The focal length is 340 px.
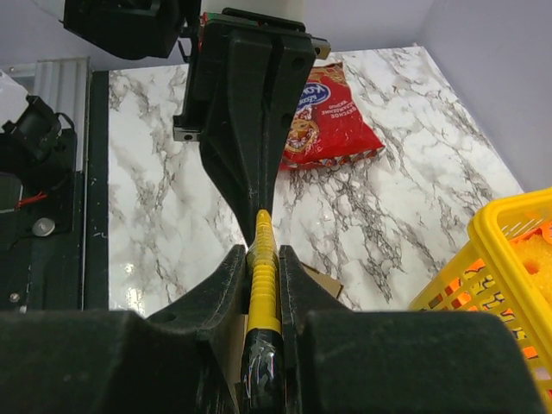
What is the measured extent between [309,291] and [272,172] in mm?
123

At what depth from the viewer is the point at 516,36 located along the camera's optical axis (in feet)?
1.91

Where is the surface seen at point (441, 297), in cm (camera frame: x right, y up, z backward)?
(18.5, -10.1, -38.1)

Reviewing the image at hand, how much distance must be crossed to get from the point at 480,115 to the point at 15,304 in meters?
0.85

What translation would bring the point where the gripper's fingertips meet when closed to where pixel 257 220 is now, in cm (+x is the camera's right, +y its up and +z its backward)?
(-0.5, 1.4, -2.8)

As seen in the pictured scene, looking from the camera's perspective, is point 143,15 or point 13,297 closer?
point 143,15

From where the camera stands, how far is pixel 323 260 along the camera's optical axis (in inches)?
19.93

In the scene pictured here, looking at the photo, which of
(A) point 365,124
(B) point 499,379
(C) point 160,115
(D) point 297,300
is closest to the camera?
(B) point 499,379

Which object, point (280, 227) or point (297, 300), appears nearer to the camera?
point (297, 300)

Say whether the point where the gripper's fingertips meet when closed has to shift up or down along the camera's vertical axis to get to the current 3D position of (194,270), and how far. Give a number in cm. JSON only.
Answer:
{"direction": "down", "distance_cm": 6.8}

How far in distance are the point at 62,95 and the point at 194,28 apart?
1.719ft

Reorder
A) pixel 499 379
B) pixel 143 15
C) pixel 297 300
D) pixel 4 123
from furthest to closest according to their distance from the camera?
pixel 4 123, pixel 143 15, pixel 297 300, pixel 499 379

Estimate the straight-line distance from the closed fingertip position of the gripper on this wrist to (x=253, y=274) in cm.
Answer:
2.6

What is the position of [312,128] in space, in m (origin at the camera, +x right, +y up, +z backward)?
(0.056, 0.131, -0.558)

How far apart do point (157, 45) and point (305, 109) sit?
0.35 m

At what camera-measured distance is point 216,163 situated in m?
0.23

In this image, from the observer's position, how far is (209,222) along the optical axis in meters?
0.52

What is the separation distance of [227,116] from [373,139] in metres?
0.42

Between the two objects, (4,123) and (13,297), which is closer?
(4,123)

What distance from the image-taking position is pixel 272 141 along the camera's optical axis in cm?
20.3

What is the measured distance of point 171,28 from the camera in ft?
0.85

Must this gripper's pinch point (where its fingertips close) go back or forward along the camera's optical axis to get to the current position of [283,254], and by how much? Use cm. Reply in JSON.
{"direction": "back", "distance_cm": 1.8}

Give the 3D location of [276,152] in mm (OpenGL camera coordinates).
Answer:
(-1, 34, -206)

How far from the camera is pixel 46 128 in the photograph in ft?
1.46

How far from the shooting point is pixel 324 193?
1.856ft

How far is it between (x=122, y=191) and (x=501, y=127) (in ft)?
2.27

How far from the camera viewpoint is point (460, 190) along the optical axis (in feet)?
1.95
